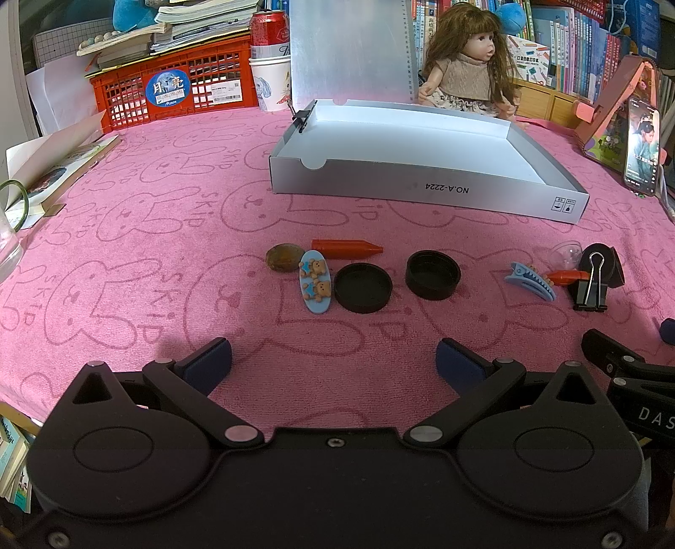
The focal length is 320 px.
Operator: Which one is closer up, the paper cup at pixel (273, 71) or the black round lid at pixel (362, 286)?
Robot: The black round lid is in front.
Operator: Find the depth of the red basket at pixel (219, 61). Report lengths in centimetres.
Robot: 46.7 cm, roughly.
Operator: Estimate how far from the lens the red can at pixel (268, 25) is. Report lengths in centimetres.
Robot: Around 38.0 cm.
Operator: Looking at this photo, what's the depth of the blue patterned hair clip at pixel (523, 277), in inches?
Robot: Estimated at 7.1 in.
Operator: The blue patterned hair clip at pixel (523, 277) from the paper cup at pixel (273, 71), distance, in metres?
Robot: Close to 0.476 m.
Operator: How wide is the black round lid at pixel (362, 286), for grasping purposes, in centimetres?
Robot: I'd put it at 3.4 cm.
